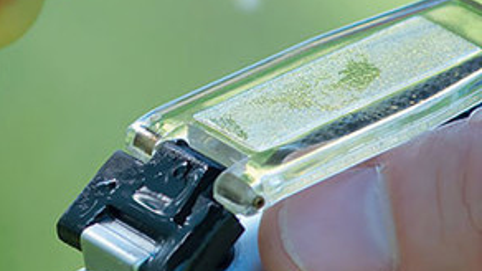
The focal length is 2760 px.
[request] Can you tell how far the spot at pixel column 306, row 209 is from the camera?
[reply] 13.6 inches.
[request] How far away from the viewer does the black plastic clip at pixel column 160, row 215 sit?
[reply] 13.2 inches.
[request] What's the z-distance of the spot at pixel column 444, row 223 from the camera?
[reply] 13.8 inches.
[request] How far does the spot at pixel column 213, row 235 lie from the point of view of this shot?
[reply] 13.1 inches.
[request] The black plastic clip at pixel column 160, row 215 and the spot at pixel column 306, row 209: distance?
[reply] 0.9 inches.
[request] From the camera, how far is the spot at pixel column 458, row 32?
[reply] 14.3 inches.
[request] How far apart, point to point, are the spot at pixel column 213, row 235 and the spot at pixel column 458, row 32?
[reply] 2.1 inches.
